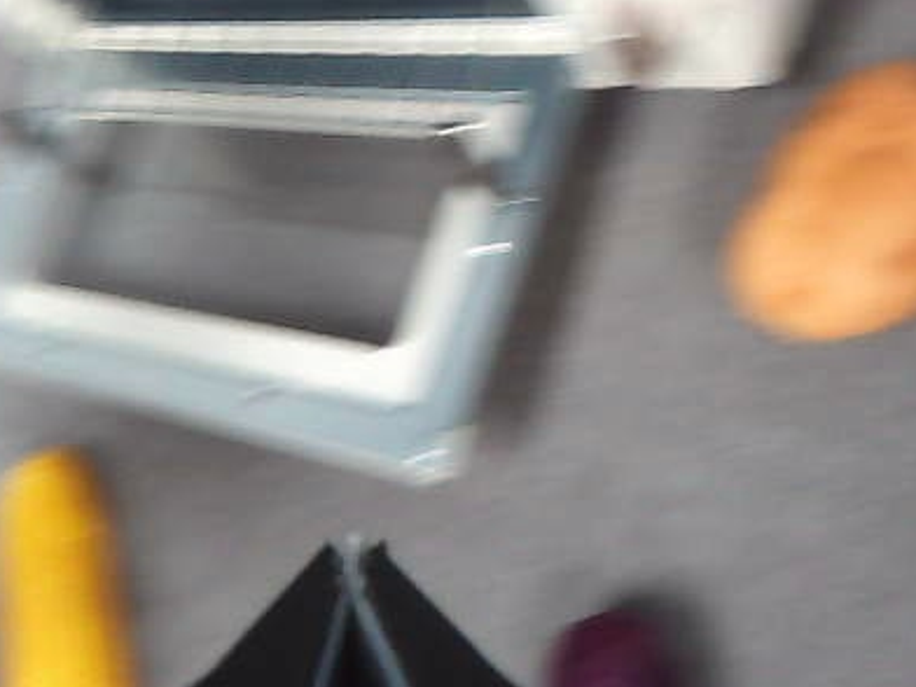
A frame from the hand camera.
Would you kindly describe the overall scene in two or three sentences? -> The photo looks down on a grey surface, with the dark, pointed tips of a gripper visible at the bottom edge. A pale, open rectangular frame occupies the upper left, and rounded or elongated items of different colours lie around it. The image is noticeably blurred, which suggests that the camera was moving.
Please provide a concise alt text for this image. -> A blurred view from above a gripper shows a pale frame-like object and several colourful items on a grey surface.
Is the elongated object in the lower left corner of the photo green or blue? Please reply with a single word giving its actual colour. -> Yellow
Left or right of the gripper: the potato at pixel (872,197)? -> Right
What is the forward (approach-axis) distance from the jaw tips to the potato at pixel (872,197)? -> 0.190m
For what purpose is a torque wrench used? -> A torque wrench is used to tighten a fastener to a specified torque.
